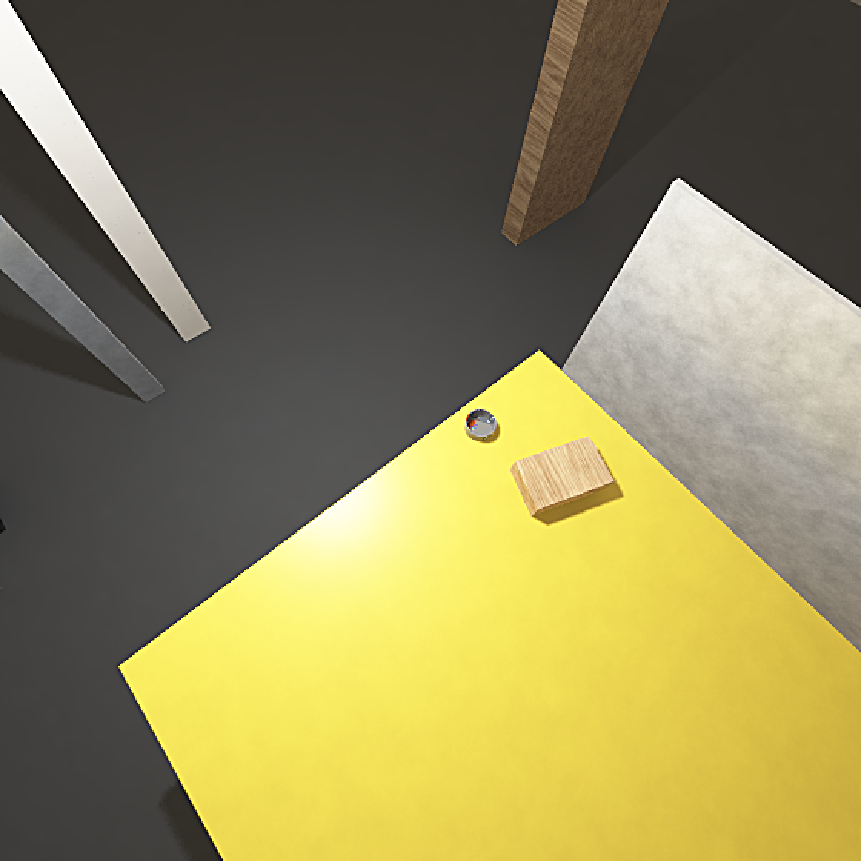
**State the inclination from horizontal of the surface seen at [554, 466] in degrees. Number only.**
0

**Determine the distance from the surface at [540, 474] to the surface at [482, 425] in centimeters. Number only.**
19.4

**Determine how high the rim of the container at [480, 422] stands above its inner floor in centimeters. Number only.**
2.9

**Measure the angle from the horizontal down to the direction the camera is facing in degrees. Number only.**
66

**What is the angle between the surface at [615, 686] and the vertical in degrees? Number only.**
90

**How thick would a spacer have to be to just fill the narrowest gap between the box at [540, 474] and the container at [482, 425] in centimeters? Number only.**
9.0

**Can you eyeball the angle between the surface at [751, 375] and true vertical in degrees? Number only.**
0

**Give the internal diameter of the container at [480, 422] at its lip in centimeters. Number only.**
6.8

